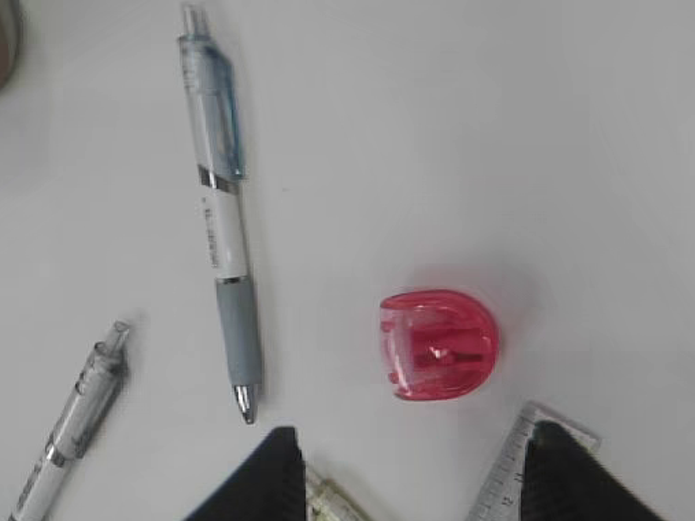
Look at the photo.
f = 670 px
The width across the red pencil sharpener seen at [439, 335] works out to 3.9 cm.
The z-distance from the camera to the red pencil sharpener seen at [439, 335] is 22.5 cm.
